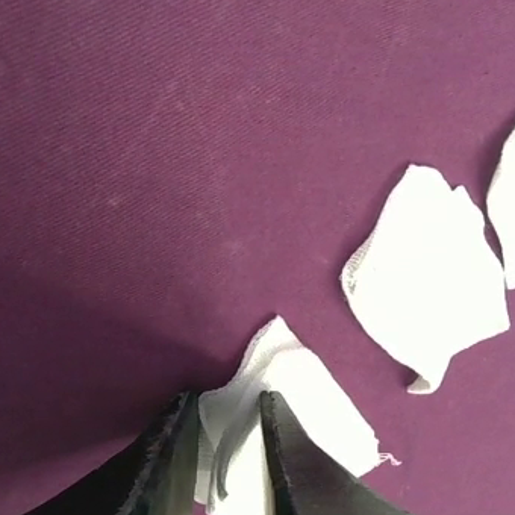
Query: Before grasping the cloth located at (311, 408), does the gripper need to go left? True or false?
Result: false
